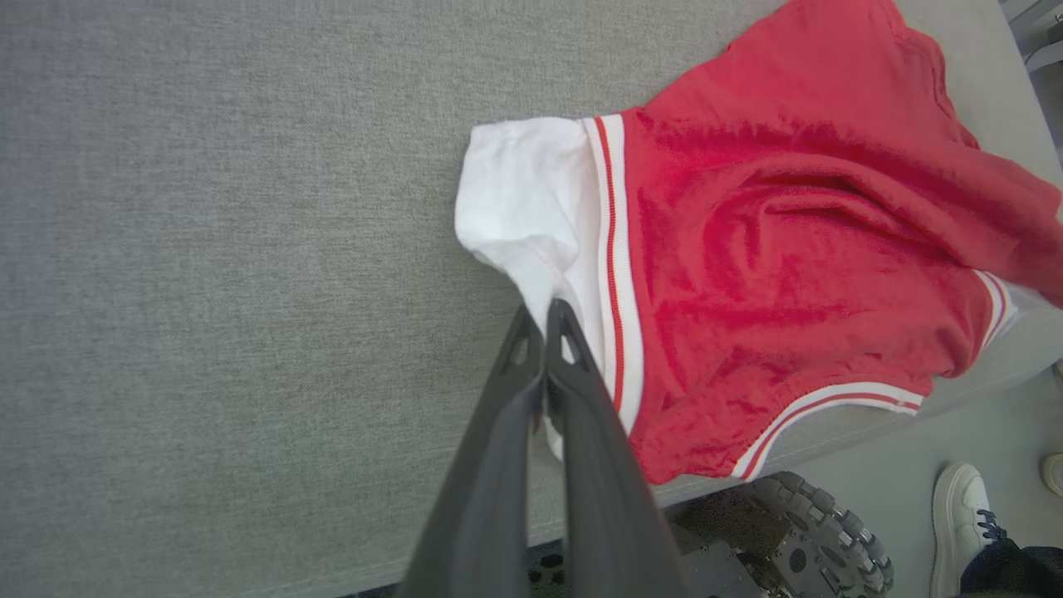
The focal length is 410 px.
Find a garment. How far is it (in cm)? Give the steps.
Location: (776, 229)
Endpoints: (699, 66), (834, 405)
Span in pixels = √((834 - 699)² + (405 - 66)²) = 365 px
Physical span ≈ 19.6 cm
Depth = focal length · physical span / span in pixels = 410 · 19.6 / 365 = 22.0 cm
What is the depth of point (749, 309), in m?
0.191
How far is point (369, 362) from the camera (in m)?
0.148
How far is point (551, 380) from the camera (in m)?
0.079
